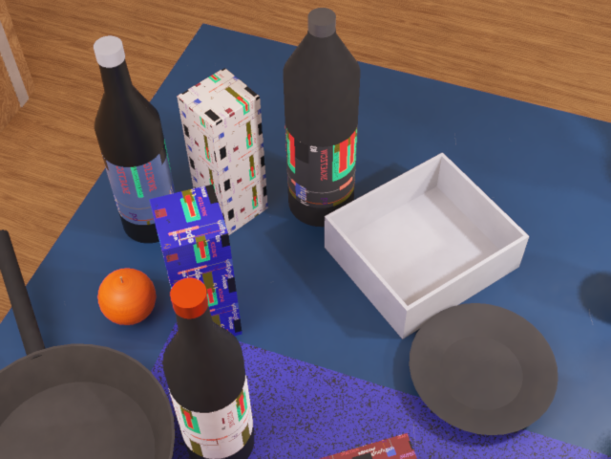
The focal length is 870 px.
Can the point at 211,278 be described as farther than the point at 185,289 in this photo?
Yes

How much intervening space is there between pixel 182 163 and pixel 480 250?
42.5cm

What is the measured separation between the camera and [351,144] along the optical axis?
1049 millimetres

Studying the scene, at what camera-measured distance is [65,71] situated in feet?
7.282

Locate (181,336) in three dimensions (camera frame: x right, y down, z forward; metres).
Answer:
(-0.109, 0.093, 0.765)

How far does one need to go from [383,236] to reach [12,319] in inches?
18.70

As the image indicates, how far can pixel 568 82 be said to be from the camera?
2173mm

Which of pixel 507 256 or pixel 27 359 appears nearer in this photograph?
pixel 27 359

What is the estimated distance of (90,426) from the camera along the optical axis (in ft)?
3.204

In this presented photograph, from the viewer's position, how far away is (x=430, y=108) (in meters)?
1.276

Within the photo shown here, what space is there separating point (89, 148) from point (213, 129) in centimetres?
115.6

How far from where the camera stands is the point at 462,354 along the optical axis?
3.367 ft

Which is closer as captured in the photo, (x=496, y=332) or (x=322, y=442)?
(x=322, y=442)

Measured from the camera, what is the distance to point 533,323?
105.5 cm

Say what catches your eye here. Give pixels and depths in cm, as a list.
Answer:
- bottle [130, 143]: 98.5 cm
- bin [423, 243]: 112.6 cm

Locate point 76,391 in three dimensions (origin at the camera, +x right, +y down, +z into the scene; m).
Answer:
(-0.263, 0.186, 1.003)

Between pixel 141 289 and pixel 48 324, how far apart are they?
13.5 cm

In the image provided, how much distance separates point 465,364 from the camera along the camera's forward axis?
3.340 feet
